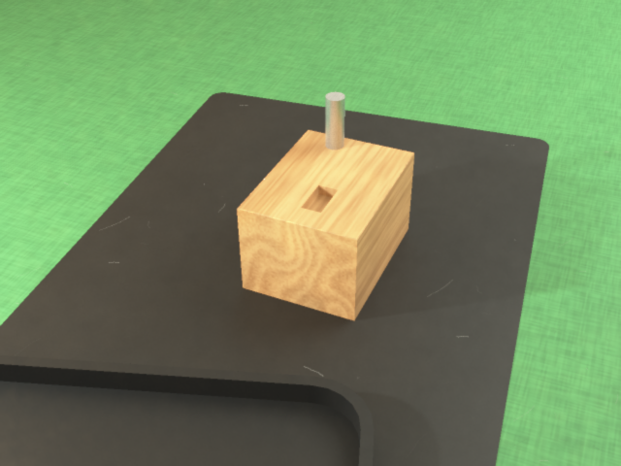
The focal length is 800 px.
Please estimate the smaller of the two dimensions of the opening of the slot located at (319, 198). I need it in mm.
13 millimetres.
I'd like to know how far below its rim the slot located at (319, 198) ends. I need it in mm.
6 millimetres.
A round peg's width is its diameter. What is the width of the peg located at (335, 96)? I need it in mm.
12 millimetres.
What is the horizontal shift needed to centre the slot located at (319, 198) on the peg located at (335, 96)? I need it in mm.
63 millimetres.
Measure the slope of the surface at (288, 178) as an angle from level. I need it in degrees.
0°.
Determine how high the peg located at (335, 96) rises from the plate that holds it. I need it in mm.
35 millimetres.
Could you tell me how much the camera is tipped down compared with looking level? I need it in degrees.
37°.
